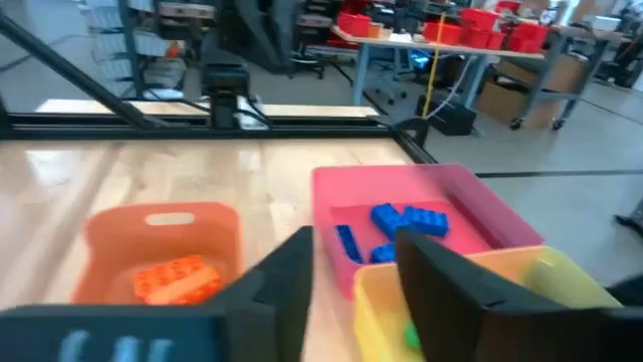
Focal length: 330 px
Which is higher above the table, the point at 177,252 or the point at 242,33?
point at 242,33

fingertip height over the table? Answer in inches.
9.1

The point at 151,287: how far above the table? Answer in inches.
1.4

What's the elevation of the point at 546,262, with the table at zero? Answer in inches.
2.1

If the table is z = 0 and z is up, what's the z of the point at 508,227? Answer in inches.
1.8

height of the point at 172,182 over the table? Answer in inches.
0.0

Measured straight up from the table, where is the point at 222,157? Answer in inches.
0.0

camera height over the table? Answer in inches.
12.1

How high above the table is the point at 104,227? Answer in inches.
2.7

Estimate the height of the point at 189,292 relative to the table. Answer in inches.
1.4

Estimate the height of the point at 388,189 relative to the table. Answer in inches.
1.1

